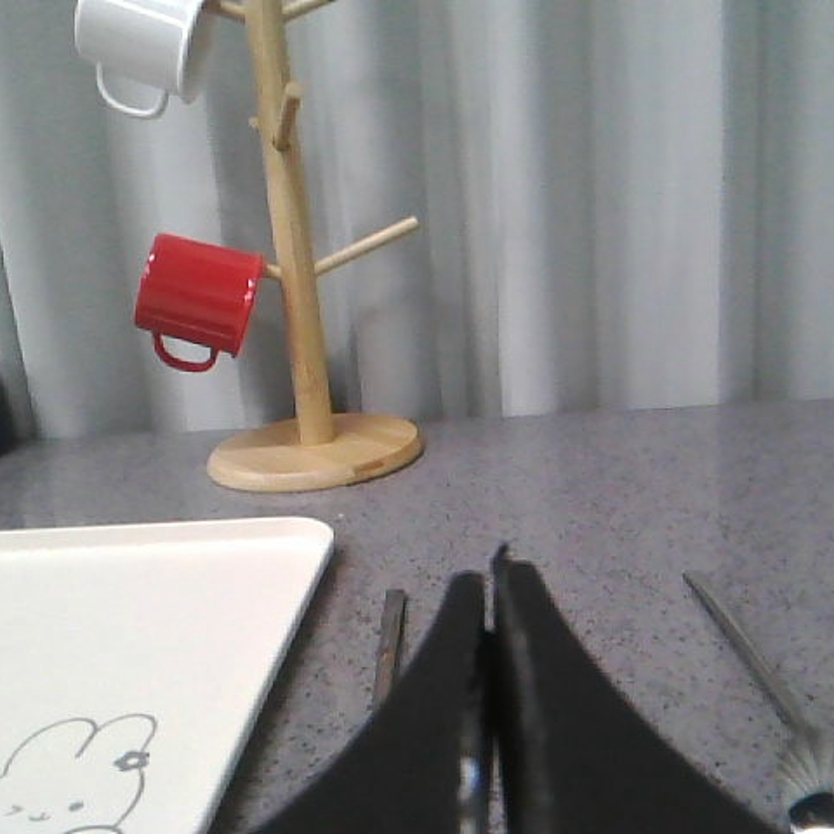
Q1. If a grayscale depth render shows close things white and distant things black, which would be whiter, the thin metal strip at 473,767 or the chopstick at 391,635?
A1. The thin metal strip

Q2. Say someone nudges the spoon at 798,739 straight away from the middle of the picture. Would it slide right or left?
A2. Right

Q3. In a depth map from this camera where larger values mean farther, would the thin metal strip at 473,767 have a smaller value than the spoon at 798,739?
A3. Yes

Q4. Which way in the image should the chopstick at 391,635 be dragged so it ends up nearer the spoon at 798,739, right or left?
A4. Right

